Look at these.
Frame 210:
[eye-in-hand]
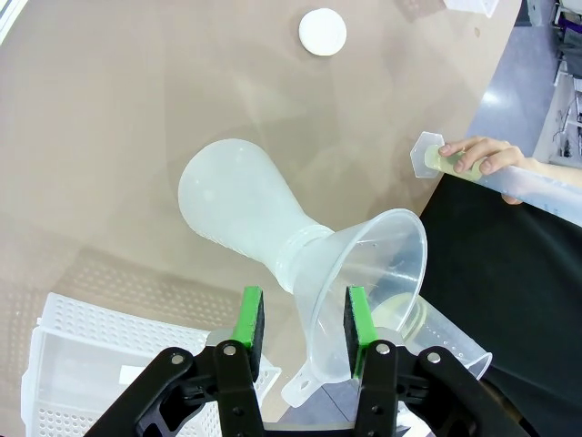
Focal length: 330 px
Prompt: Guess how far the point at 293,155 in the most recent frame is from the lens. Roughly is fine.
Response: Roughly 36cm from the viewpoint.

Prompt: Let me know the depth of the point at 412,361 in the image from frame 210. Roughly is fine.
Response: Around 10cm.

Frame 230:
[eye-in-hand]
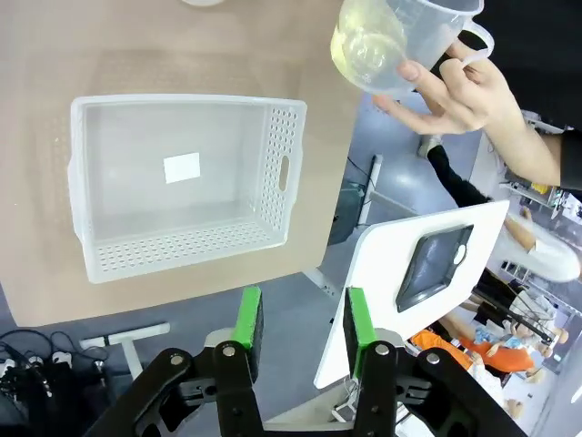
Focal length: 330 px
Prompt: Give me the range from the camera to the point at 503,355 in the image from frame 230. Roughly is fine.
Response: 243cm from the camera.

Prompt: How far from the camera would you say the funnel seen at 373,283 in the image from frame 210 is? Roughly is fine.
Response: I'd estimate 20cm.

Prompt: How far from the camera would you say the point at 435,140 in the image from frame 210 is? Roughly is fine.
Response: Looks like 39cm.

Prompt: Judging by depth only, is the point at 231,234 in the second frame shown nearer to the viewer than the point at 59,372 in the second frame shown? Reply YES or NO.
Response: YES.

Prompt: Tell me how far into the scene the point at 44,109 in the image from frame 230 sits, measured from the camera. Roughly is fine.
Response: 29cm, roughly.

